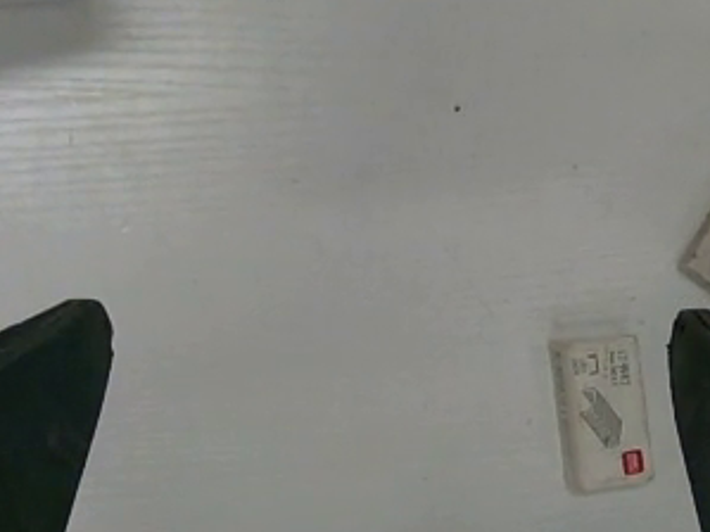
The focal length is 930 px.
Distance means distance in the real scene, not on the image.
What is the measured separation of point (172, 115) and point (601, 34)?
170 mm

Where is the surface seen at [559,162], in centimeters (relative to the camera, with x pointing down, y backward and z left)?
(-4.0, -35.5, -7.9)

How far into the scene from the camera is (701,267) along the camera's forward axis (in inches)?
13.83

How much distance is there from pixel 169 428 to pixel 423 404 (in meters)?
0.090

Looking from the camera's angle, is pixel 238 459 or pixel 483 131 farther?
pixel 483 131

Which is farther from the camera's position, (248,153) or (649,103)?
(649,103)

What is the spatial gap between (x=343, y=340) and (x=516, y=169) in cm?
9.3

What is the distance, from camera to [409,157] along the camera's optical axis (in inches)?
13.61

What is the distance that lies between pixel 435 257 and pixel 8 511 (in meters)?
0.239

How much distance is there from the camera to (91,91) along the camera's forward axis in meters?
0.329

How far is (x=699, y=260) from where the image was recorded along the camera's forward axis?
351 mm

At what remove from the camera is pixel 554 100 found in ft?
1.168

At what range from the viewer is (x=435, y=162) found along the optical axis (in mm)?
347

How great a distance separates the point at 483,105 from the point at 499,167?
0.97 inches

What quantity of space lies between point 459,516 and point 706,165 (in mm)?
169

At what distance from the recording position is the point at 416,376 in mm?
341

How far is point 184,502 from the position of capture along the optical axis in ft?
1.069

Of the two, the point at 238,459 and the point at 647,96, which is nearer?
the point at 238,459

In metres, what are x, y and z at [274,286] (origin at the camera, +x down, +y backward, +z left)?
(0.007, -0.335, 0.028)

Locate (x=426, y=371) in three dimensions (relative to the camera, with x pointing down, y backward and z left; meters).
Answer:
(0.038, -0.342, -0.027)

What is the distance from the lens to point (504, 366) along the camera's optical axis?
34.7 cm
